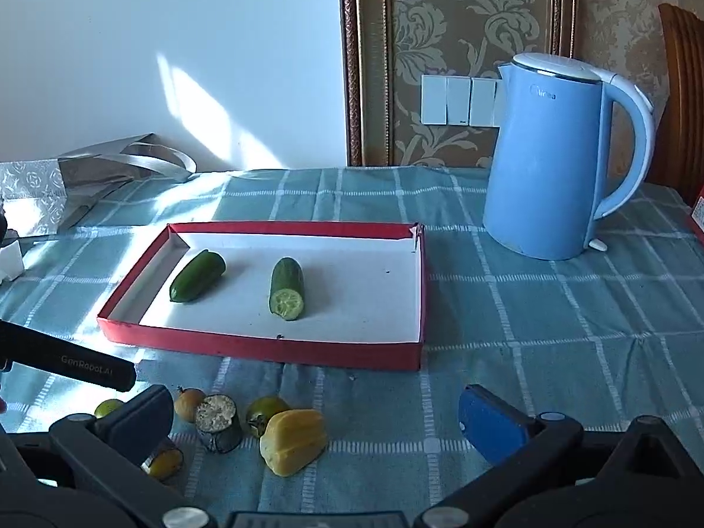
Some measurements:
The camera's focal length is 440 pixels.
depth reading for the small cucumber at 207,266 - 47 centimeters
spatial distance the yellow ridged fruit at 292,440 to the blue kettle at 546,199 - 38 centimeters
the yellow ridged fruit at 292,440 compared to the red-rimmed box at 365,271, nearer - the yellow ridged fruit
grip width for the yellow ridged fruit at 292,440 - 5 centimeters
